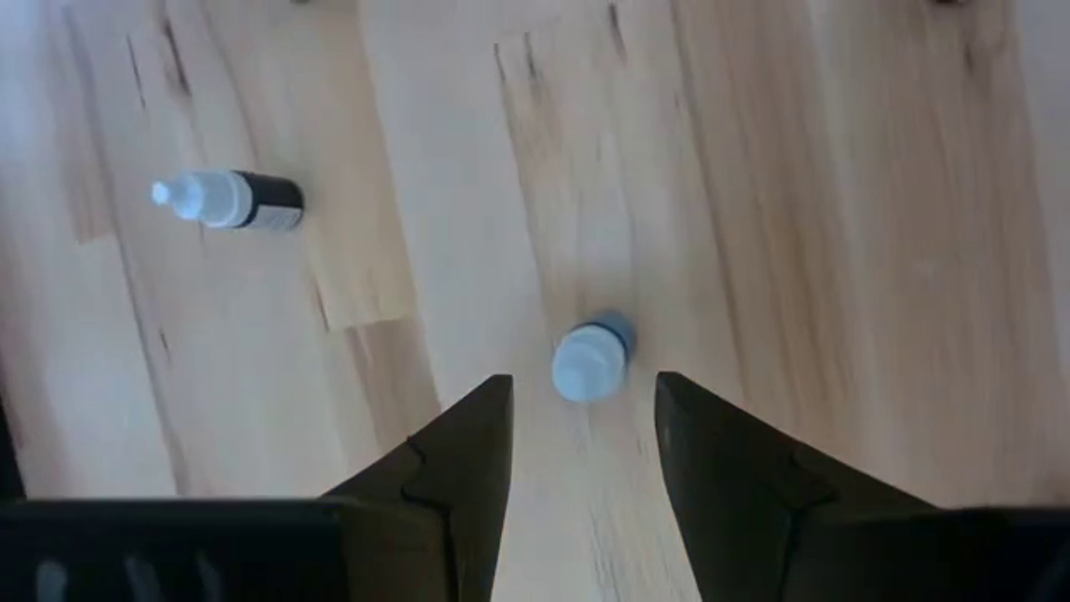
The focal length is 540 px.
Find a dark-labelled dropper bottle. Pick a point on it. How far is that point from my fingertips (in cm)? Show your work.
Where the fingertips would meet: at (589, 400), depth ≈ 11.0 cm
Dark-labelled dropper bottle: at (229, 199), depth ≈ 16.5 cm
Forward = object depth − fingertip depth = 16.5 − 11.0 = 5.5 cm
Right of the fingertips ≈ -10.5 cm
Down from the fingertips ≈ -5.2 cm
Straight-line distance = √(forward² + right² + down²) = √(5.5² + (-10.5)² + (-5.2)²) = 12.9 cm
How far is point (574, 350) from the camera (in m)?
0.136
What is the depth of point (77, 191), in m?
0.221
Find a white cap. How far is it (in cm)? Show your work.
Position in the image: (589, 358)
Edge pixels: (590, 325), (590, 400)
Size in the image = 400 − 325 = 75 px
True size ≈ 1.9 cm
Depth = focal length × true size ÷ size in the image = 540 × 1.9 ÷ 75 = 13.7 cm
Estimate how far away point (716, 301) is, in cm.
15.7
